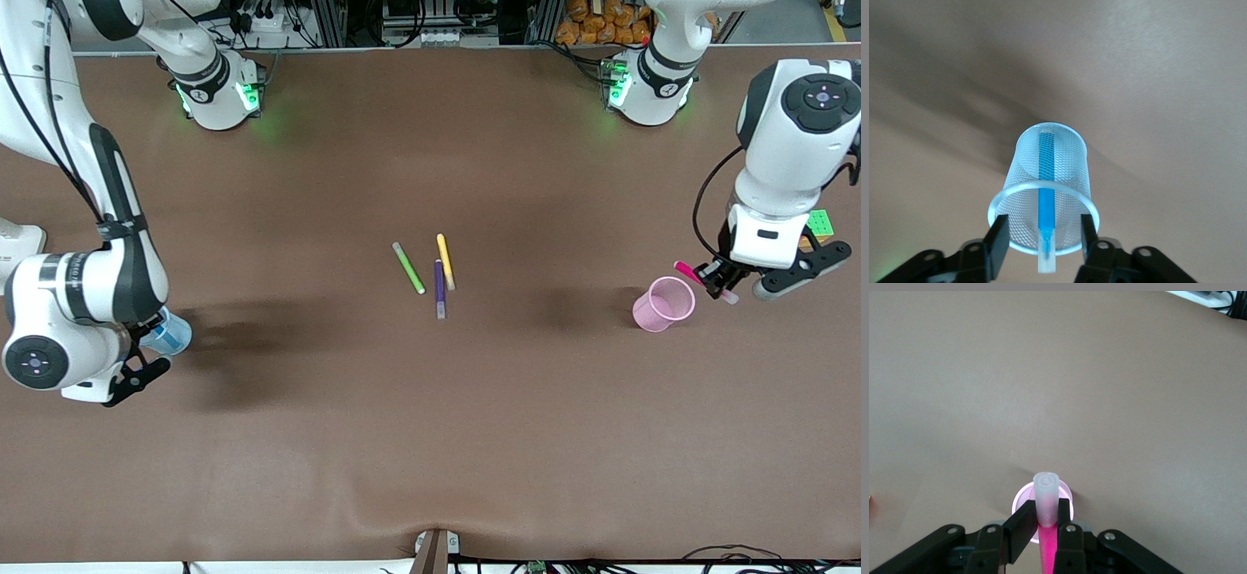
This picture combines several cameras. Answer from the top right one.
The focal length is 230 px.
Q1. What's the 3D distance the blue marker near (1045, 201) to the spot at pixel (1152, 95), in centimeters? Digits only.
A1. 14.4

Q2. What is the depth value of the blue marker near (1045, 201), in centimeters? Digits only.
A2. 20.8

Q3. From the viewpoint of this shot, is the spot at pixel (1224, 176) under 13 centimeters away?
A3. No

